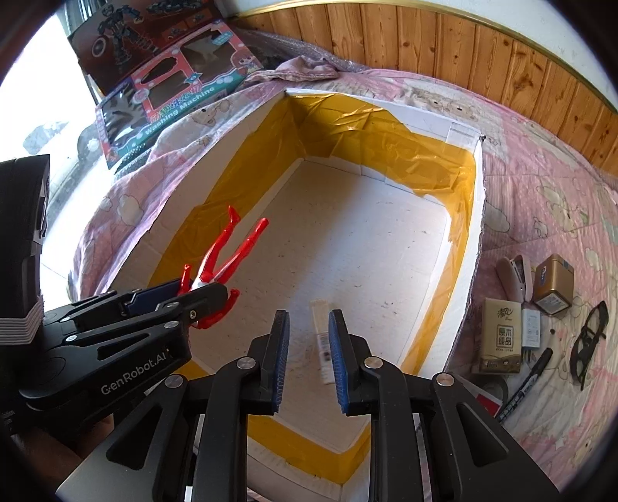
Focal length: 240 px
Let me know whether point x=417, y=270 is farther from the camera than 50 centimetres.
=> No
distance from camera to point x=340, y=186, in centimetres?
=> 30.3 centimetres.
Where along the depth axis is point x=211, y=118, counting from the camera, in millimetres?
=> The depth is 445 millimetres.
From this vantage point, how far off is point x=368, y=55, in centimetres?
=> About 44.5 centimetres.
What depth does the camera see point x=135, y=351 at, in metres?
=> 0.064 metres.
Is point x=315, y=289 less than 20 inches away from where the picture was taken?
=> Yes
